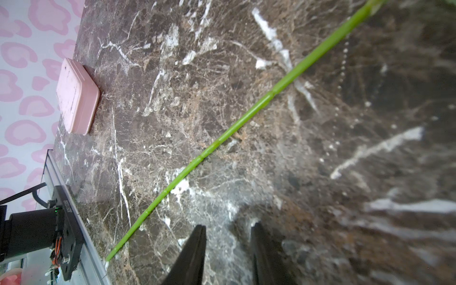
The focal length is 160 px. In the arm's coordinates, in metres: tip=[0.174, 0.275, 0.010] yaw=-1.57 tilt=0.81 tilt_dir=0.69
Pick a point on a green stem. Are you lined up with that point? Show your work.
Green stem: pixel (282, 85)
Where the gripper would land if it went straight down: (238, 226)
Gap right in the picture ≈ 0.033 m
Gap up in the picture ≈ 0.083 m
Picture right, in the arm's axes = (cos(yaw), sin(yaw)) = (cos(-1.57), sin(-1.57)) = (0.001, -1.000)
Picture up, in the arm's axes = (-sin(yaw), cos(yaw)) = (1.000, 0.001)
Move = gap right · picture right + gap up · picture up = 0.033 · (0.001, -1.000) + 0.083 · (1.000, 0.001) = (0.083, -0.033) m
Goal = tip + move = (0.174, 0.275) + (0.083, -0.033) = (0.257, 0.242) m
Distance to move = √(0.083² + (-0.033)²) = 0.089 m
Lined up (within 0.02 m)? 0.089 ≥ 0.02, so no
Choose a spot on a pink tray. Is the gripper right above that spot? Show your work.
Pink tray: pixel (78, 91)
Where the gripper would land if it went straight down: (238, 226)
Gap right in the picture ≈ -0.282 m
Gap up in the picture ≈ 0.147 m
Picture right, in the arm's axes = (cos(yaw), sin(yaw)) = (cos(-1.57), sin(-1.57)) = (0.001, -1.000)
Picture up, in the arm's axes = (-sin(yaw), cos(yaw)) = (1.000, 0.001)
Move = gap right · picture right + gap up · picture up = -0.282 · (0.001, -1.000) + 0.147 · (1.000, 0.001) = (0.147, 0.282) m
Goal = tip + move = (0.174, 0.275) + (0.147, 0.282) = (0.321, 0.557) m
Distance to move = √(0.147² + 0.282²) = 0.318 m
Lined up (within 0.02 m)? 0.318 ≥ 0.02, so no
